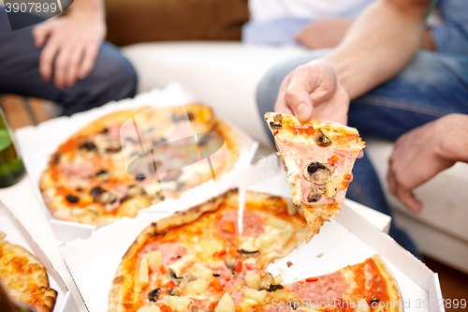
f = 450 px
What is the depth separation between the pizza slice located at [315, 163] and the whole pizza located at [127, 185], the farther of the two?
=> 18.1 cm.
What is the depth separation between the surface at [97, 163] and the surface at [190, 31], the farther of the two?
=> 48.1 cm.
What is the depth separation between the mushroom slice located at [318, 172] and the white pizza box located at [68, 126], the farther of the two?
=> 32.0 cm.
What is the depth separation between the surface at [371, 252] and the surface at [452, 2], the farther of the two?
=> 44.2 cm.
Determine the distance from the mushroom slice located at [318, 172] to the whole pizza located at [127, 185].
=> 32.0 cm.
